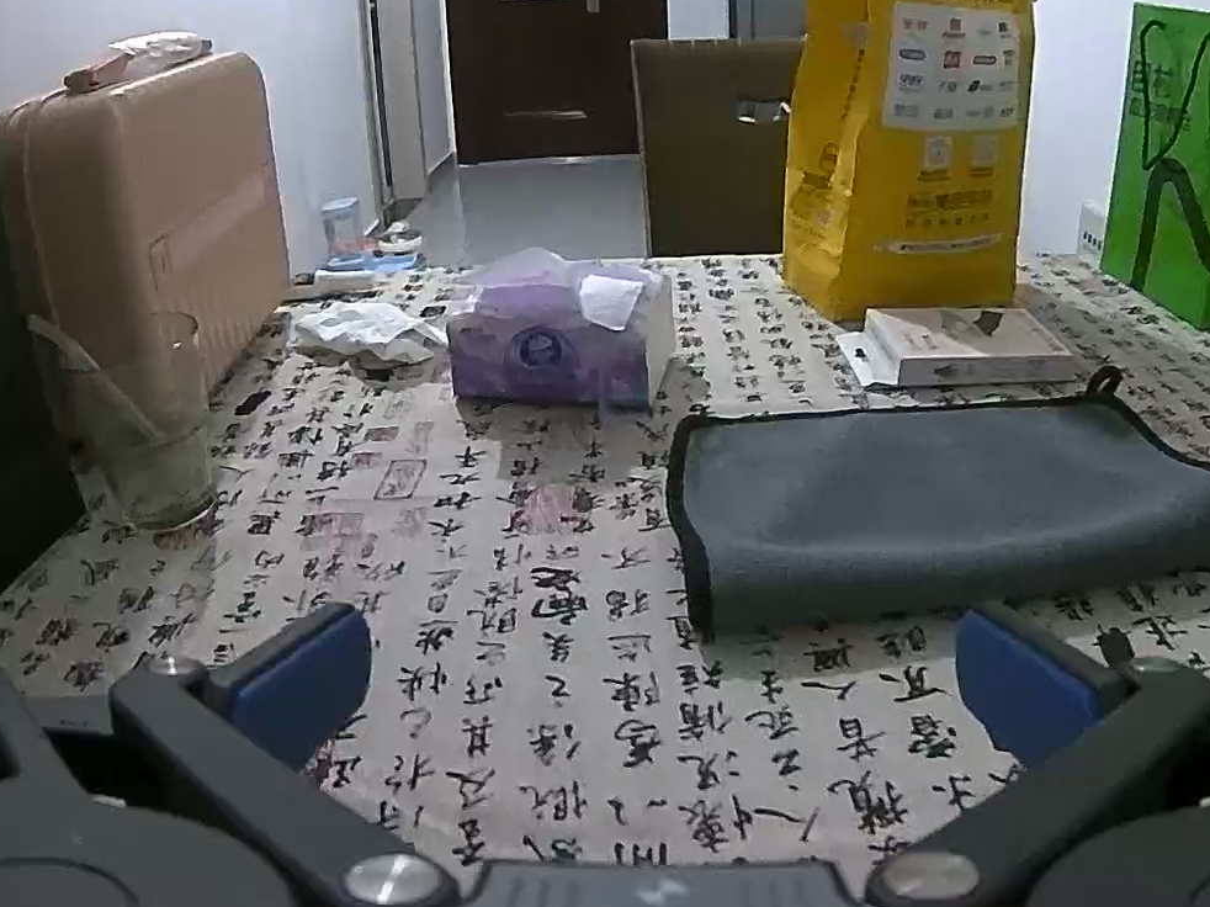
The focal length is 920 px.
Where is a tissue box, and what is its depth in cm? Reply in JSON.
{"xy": [550, 328], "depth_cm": 57.1}
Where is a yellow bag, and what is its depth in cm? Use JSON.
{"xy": [906, 133], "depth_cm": 64.1}
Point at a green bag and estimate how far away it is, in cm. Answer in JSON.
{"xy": [1208, 162], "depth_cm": 66.6}
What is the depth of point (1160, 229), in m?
0.743
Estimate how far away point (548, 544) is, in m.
0.457
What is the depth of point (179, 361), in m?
0.453
